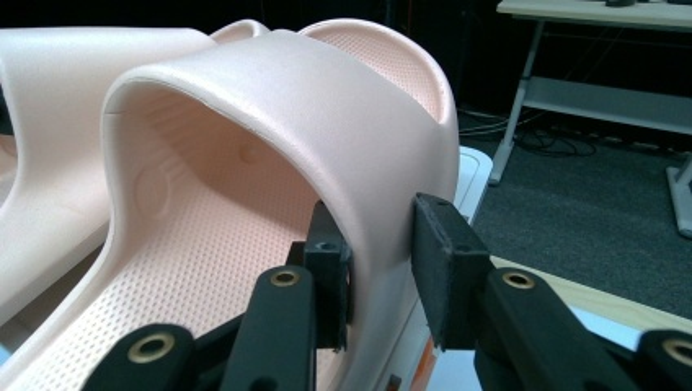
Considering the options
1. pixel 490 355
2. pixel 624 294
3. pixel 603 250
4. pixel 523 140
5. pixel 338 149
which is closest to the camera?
pixel 490 355

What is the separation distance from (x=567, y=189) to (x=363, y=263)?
6.002 ft

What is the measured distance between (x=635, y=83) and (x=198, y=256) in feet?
6.91

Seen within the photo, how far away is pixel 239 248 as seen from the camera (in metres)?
0.17

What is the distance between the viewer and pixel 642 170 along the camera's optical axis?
1705 millimetres

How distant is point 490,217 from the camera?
4.872 feet

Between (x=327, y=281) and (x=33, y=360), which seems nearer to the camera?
(x=327, y=281)

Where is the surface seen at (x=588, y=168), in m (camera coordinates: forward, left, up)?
(1.728, -1.197, 0.139)

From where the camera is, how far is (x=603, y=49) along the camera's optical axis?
5.332 feet

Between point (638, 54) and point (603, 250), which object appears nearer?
point (603, 250)

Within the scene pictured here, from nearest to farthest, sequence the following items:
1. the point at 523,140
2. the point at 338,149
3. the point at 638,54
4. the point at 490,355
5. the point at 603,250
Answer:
the point at 490,355 < the point at 338,149 < the point at 603,250 < the point at 638,54 < the point at 523,140

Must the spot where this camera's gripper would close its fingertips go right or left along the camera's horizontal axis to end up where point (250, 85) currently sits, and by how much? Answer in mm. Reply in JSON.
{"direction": "left", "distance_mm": 33}

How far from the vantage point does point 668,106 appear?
4.874 ft

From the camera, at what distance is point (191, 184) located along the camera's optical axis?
169 mm

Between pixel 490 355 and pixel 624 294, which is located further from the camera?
pixel 624 294

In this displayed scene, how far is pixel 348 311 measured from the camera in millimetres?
84

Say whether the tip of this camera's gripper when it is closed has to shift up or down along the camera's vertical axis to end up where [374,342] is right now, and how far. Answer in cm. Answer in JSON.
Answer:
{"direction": "down", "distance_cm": 3.1}

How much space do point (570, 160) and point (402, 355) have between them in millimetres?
2010

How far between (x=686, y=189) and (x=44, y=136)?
210.3cm

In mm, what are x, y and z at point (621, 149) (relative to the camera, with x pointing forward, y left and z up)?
(1854, -1458, 253)

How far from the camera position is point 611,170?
171.4cm

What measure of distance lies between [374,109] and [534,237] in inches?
58.67

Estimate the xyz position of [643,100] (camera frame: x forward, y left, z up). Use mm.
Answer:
(1517, -1291, 418)

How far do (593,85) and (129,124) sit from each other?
195.0cm

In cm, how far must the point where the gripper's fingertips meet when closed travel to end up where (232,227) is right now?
8.8

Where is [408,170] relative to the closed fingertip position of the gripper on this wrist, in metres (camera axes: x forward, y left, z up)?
(0.000, -0.011, 0.017)

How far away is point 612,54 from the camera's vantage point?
5.300ft
